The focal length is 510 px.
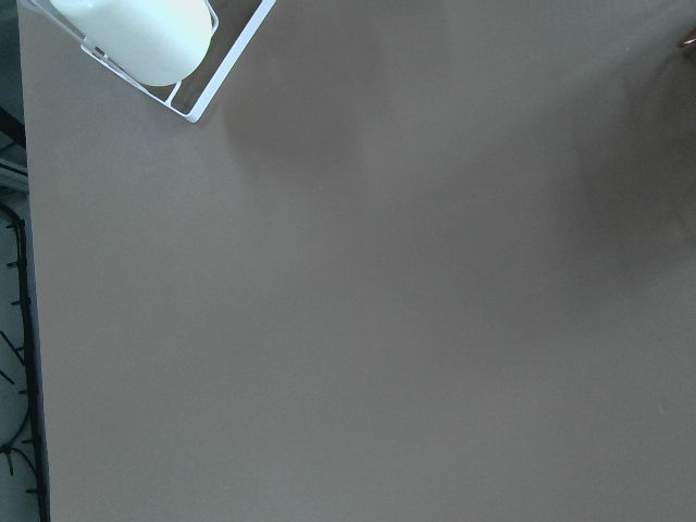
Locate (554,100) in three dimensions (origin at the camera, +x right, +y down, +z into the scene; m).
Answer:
(0.157, -0.125, 0.386)

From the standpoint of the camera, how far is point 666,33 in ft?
1.236

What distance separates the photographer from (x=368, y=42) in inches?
16.35

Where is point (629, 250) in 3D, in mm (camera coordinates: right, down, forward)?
(203, -10, 365)

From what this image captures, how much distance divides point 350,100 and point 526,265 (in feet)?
0.627

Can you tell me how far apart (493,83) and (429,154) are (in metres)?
0.075

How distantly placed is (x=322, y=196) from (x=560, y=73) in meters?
0.206

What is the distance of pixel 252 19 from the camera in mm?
429

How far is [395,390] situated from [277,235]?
0.504ft

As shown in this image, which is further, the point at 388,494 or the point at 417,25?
the point at 417,25

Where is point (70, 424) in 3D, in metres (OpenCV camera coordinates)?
(-0.233, 0.135, 0.423)

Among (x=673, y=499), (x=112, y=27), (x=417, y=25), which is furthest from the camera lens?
(x=417, y=25)

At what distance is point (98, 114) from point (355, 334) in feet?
0.986

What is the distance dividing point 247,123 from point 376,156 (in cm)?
11.4

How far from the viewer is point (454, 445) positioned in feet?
1.217

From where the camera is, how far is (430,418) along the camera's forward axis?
0.376 meters

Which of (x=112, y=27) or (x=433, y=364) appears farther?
(x=433, y=364)

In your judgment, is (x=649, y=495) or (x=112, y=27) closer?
(x=112, y=27)

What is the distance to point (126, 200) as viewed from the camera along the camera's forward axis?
436 millimetres

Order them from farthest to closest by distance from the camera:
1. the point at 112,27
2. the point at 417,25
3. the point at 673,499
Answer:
the point at 417,25 → the point at 673,499 → the point at 112,27

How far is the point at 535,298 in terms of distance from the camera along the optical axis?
372 mm

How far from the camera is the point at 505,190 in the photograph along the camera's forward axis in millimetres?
384

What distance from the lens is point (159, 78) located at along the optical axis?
1.147 ft
